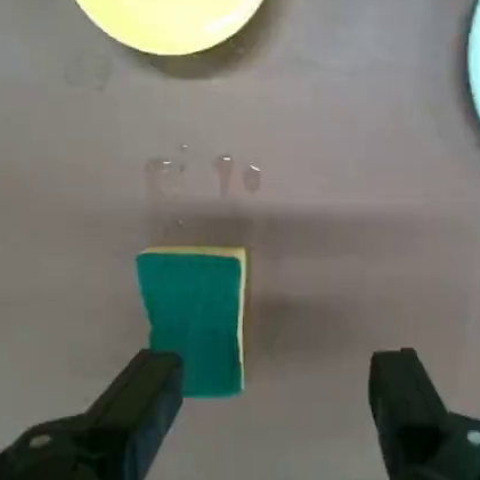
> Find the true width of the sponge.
About 5.9 cm.
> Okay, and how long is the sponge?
About 10.2 cm.
